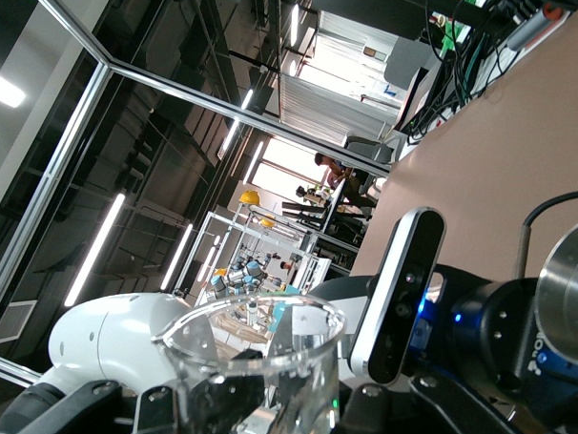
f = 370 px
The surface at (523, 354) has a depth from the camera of 6.1 in.
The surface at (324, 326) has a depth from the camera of 4.8 in.
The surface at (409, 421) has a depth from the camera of 3.8 in.
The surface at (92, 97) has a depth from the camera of 54.2 in.
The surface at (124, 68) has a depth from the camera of 54.2 in.
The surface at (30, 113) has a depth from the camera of 94.1 in.
